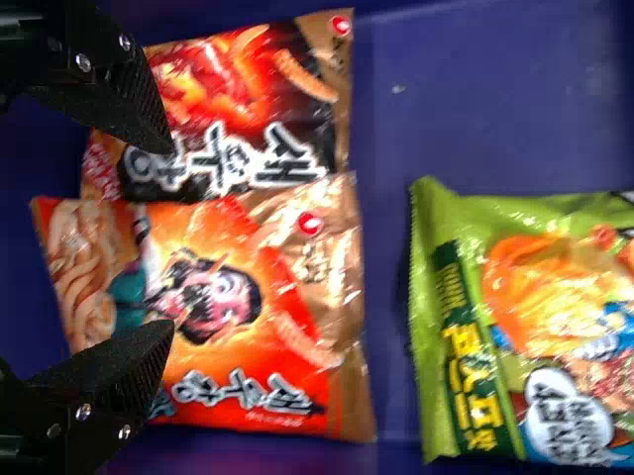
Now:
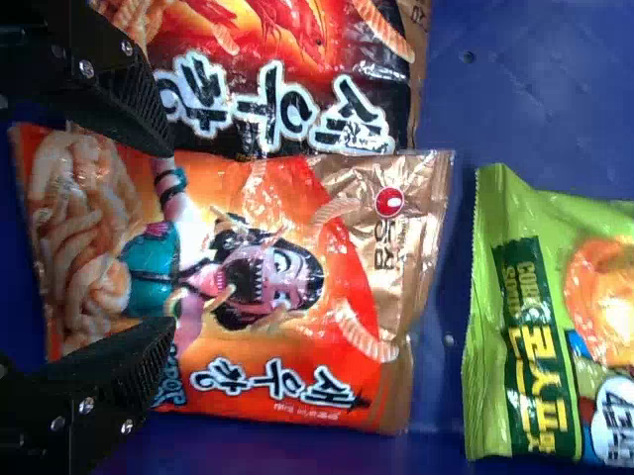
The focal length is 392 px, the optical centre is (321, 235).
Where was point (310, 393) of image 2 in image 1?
[271, 401]
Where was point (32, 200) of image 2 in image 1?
[50, 254]
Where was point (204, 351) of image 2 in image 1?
[179, 365]
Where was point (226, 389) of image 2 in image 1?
[203, 400]
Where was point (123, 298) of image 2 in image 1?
[111, 324]
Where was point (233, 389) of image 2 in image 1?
[209, 400]
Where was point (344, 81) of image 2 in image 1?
[275, 127]
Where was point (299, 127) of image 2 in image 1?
[241, 171]
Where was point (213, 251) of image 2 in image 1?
[170, 280]
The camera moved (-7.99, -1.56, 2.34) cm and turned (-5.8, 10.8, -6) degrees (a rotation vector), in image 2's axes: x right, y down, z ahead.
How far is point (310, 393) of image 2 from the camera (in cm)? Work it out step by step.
In image 1: (271, 401)
Lens distortion: small
With the camera's turn undone = (271, 401) rotated by (5.8, -10.8, 6) degrees = (181, 352)
Parallax in x = 181 − 310 = -129 px
Pixels from centre = 181 − 321 = -140 px
Depth = (focal length × move right − pixels from centre × move ahead) ÷ parallax = (392 × (-7.99) − (-140) × 2.34) ÷ (-129) = (-3132.08 − (-327.6)) ÷ (-129) = -2804.48 ÷ (-129) = 21.7 cm
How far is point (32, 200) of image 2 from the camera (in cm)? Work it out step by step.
In image 1: (50, 254)
Lens distortion: small
With the camera's turn undone = (50, 254) rotated by (5.8, -10.8, 6) degrees = (-77, 176)
Parallax in x = -77 − 32 = -109 px
Pixels from centre = -77 − 321 = -398 px
Depth = (focal length × move right − pixels from centre × move ahead) ÷ parallax = (392 × (-7.99) − (-398) × 2.34) ÷ (-109) = (-3132.08 − (-931.32)) ÷ (-109) = -2200.76 ÷ (-109) = 20.2 cm
